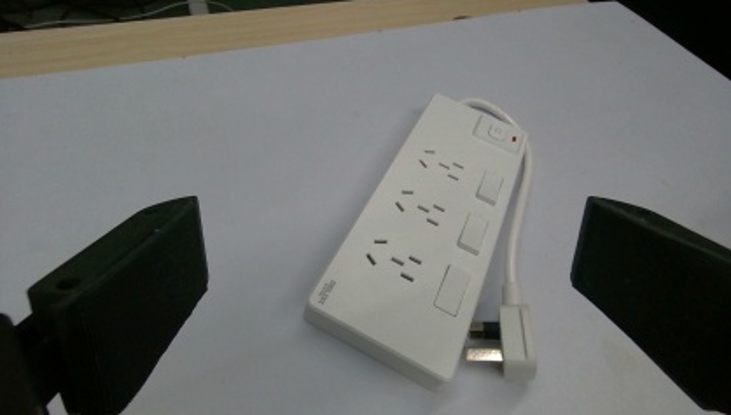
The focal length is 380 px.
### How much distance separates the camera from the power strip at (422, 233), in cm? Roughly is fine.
It's roughly 24 cm from the lens.

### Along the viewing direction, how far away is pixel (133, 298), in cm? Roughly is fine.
6 cm, roughly.

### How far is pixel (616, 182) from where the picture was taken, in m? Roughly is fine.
I'd say 0.33 m.

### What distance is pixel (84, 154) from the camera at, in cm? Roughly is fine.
Depth: 26 cm.

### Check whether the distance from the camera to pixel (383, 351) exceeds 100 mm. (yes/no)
yes

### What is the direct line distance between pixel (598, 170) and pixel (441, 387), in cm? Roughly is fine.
Best guess: 25 cm.

